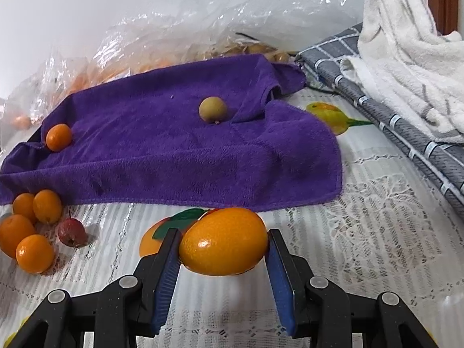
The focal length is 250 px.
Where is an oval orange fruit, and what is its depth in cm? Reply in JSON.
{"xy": [35, 253], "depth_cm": 14.1}
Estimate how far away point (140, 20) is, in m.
0.35
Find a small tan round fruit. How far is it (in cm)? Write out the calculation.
Position in the image: (213, 109)
Edges: (198, 110), (227, 108)
Size in pixels = sqrt((227 - 198)**2 + (110 - 108)**2) = 29 px
True size ~ 2.9 cm
Distance = focal length * true size / size in pixels = 250 * 2.9 / 29 = 25.0 cm
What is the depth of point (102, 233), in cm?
17.4
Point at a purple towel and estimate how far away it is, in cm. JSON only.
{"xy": [142, 141], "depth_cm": 25.0}
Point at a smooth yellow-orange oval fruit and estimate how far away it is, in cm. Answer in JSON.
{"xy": [226, 242], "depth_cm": 10.0}
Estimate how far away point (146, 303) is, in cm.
6.7
